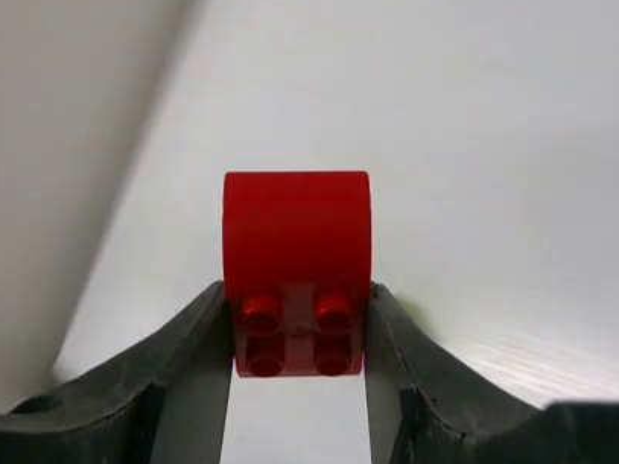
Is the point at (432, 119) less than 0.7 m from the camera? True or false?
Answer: True
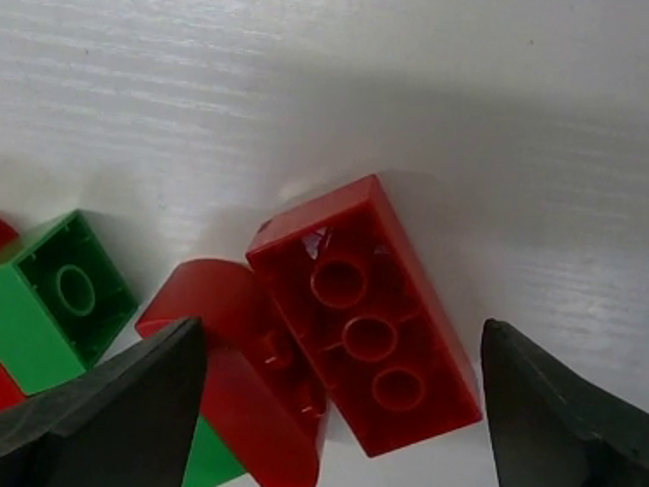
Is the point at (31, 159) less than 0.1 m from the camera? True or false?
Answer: False
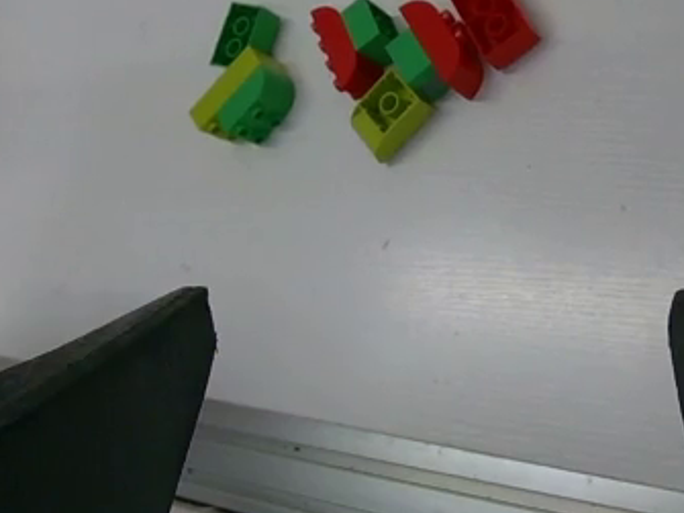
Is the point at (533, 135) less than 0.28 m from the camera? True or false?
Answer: False
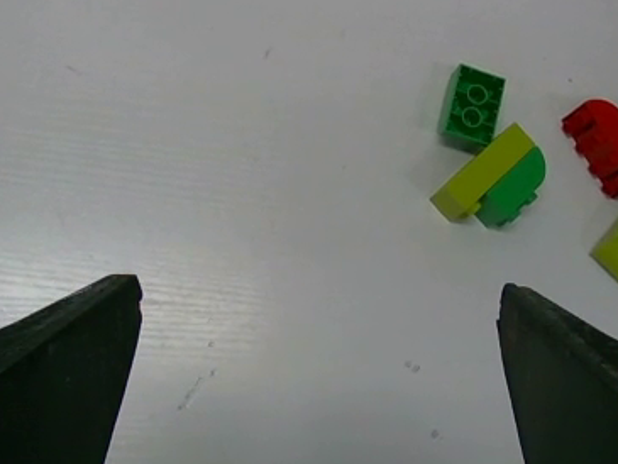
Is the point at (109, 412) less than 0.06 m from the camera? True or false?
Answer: False
